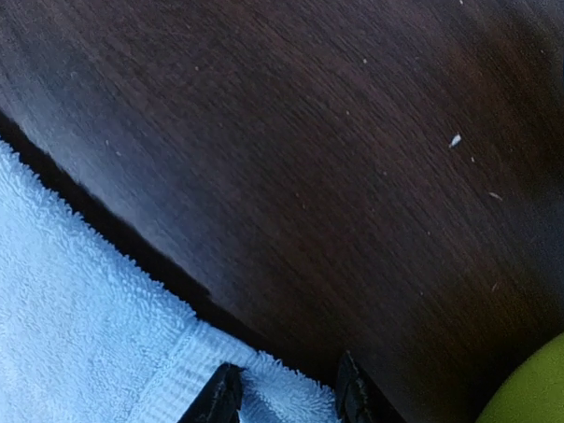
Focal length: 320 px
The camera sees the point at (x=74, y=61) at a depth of 8 centimetres.
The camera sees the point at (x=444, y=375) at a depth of 10 centimetres.
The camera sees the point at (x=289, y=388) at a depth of 9 centimetres.
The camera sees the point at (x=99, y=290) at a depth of 9 centimetres.
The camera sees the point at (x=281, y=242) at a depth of 9 centimetres.
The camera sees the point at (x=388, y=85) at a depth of 8 centimetres.
